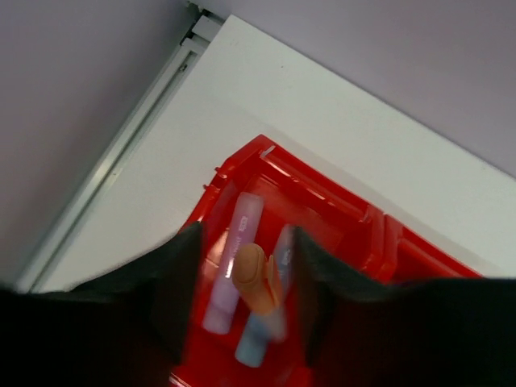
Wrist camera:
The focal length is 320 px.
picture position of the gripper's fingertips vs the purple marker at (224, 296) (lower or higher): higher
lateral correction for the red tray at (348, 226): right
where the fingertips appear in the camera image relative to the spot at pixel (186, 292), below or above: above
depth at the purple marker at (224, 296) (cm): 25.6
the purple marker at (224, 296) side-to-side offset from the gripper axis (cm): left by 2.1
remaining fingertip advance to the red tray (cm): 6.1
